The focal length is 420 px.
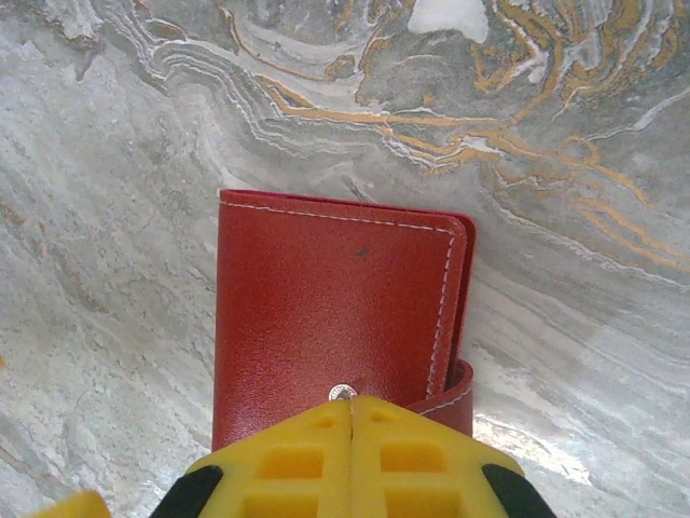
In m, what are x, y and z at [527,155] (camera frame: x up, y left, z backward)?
(0.027, -0.048, -0.111)

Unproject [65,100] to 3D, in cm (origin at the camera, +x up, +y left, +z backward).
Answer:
(6.1, 10.8, -16.0)

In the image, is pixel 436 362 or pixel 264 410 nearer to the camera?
pixel 436 362

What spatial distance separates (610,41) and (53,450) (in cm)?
26.1

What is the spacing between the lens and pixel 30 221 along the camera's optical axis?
0.575 ft

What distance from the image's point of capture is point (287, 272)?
0.118 meters

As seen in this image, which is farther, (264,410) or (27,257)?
(27,257)

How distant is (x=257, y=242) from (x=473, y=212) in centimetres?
6.2

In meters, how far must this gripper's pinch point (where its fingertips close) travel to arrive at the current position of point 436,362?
0.027

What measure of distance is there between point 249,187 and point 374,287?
58 millimetres

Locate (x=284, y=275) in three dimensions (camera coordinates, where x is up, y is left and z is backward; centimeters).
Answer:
(-0.5, 1.8, -11.9)

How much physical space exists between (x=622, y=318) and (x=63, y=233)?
199 mm

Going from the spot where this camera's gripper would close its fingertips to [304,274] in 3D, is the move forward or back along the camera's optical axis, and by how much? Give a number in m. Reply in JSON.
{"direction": "forward", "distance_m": 0.023}

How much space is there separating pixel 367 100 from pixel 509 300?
7.0cm

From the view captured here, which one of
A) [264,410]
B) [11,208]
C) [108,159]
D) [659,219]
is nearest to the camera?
[659,219]

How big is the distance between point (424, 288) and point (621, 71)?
0.071m

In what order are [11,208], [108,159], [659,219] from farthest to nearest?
[11,208], [108,159], [659,219]

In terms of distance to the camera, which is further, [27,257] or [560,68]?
[27,257]

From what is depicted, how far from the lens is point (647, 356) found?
0.108 metres

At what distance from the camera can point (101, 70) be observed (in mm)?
152

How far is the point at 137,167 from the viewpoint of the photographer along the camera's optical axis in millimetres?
153

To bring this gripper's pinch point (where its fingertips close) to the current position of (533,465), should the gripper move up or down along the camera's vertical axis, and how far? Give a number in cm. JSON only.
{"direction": "down", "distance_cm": 2.5}

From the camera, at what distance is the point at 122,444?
0.177m

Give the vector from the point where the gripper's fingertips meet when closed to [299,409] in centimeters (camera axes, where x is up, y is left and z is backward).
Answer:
(-0.9, 1.5, -3.1)

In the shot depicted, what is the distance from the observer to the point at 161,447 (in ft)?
0.556

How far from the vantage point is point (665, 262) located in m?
0.104

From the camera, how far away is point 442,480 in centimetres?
6.0
